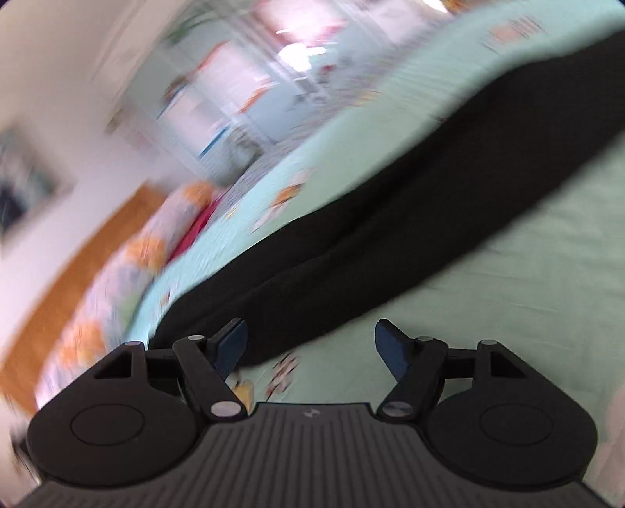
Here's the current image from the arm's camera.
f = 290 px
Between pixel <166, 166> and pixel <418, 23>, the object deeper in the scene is pixel <166, 166>.
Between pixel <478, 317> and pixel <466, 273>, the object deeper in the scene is pixel <466, 273>.
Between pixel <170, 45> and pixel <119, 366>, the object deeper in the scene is pixel <170, 45>.
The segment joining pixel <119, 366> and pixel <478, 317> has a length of 142 millimetres.
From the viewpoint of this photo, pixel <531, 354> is 85 millimetres away.
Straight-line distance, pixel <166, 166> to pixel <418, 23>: 2509 millimetres.
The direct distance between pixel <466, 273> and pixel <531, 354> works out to 60 millimetres.
